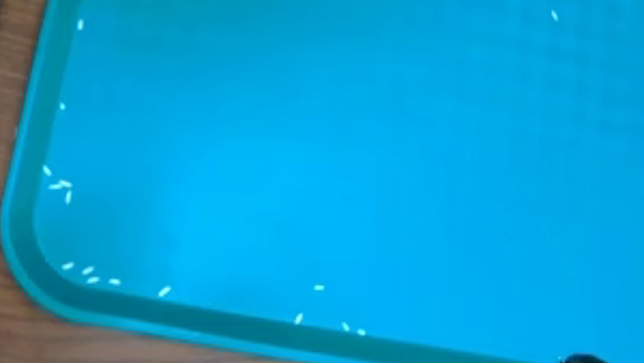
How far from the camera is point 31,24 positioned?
335 millimetres

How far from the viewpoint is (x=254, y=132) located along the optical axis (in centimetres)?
36.1

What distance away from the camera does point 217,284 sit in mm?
348

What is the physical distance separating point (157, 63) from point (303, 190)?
0.328 ft

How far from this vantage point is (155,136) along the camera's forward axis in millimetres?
346

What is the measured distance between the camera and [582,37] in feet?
1.387

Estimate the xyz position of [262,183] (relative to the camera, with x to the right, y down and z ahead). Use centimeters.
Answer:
(-3.1, 0.1, 35.9)

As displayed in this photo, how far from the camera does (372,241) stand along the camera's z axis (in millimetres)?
374

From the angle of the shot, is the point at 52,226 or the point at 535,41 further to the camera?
the point at 535,41

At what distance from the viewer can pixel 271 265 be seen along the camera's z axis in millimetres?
357

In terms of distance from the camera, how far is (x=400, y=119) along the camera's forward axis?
38.5 cm

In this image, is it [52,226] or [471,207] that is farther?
[471,207]

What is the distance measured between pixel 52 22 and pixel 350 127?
163mm

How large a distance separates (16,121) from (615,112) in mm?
331

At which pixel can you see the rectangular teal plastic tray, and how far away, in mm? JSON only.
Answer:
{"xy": [391, 69], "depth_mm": 386}

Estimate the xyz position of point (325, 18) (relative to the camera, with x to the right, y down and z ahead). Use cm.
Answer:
(0.1, -8.9, 37.8)

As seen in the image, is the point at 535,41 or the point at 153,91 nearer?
the point at 153,91

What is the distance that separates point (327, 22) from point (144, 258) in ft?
0.520
